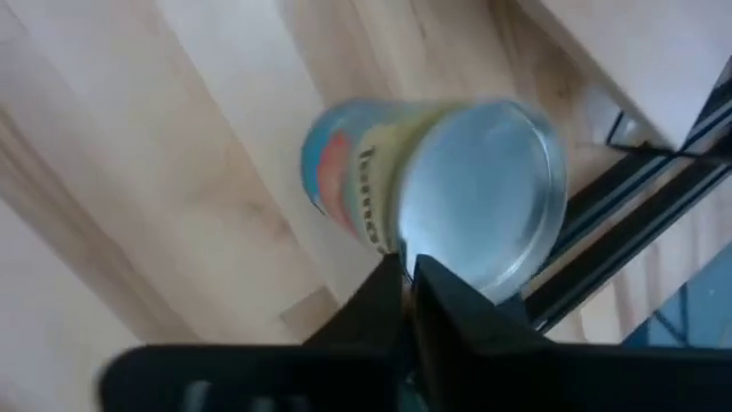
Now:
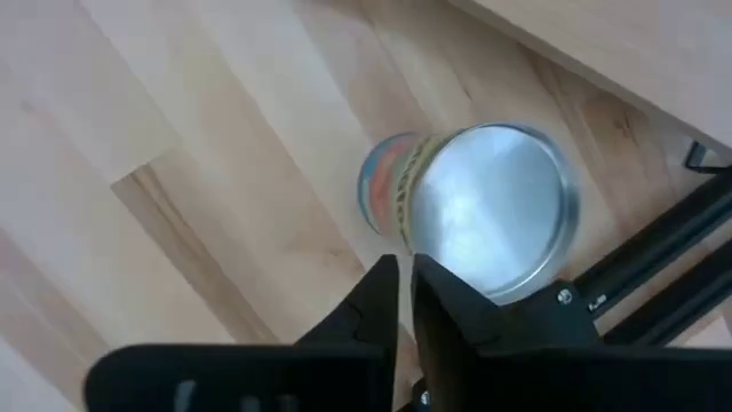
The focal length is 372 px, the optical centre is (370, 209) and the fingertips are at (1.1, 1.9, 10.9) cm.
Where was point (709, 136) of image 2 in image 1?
[646, 120]
